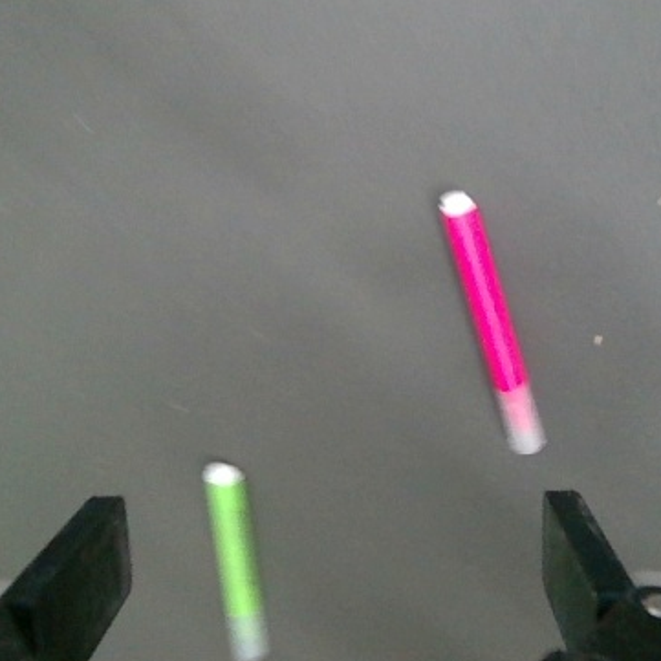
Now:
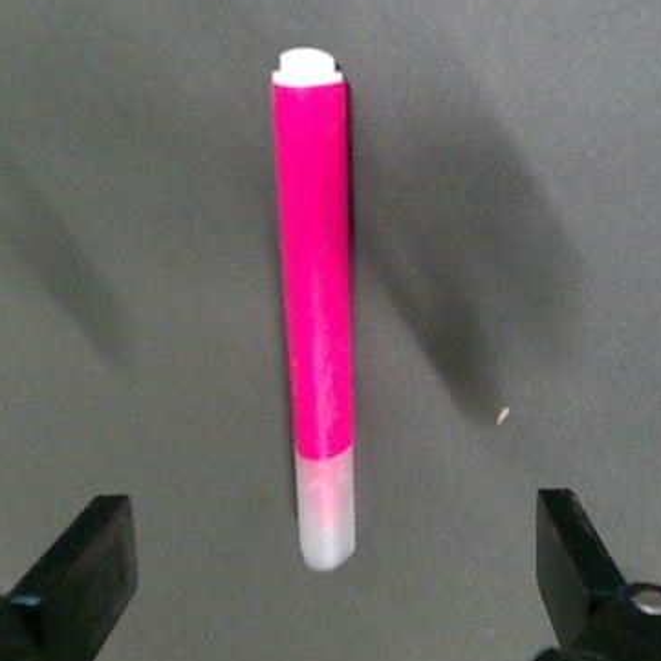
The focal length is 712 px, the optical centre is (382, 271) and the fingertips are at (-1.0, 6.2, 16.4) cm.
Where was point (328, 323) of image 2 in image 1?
[503, 323]
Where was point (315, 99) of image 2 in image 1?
[466, 218]
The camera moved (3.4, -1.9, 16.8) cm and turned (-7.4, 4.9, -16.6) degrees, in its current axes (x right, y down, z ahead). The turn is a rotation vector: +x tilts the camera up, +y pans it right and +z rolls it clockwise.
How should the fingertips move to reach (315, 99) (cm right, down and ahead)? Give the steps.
Same point in image 1: (466, 218)
Lens distortion: small
With the camera's turn undone = (466, 218) rotated by (7.4, -4.9, 16.6) degrees = (431, 144)
Disparity in x = 431 − 315 = 116 px
Pixels from centre = 431 − 382 = 49 px
Depth = (focal length × move right − pixels from centre × move ahead) / disparity = (712 × 3.4 − 49 × 16.8) / 116 = (2420.8 − 823.2) / 116 = 1597.6 / 116 = 13.8 cm
Right of the camera = (x − centre x) × depth / focal length = (315 − 382) × 13.8 / 712 = -1.3 cm
Down from the camera = (y − centre y) × depth / focal length = (99 − 271) × 13.8 / 712 = -3.3 cm
From the fingertips = (right, down, depth) − fingertips = (-1.3, -3.3, 13.8) − (-1.0, 6.2, 16.4) = (-0.3, -9.5, -2.6) cm
Would the fingertips close on that exact spot? no
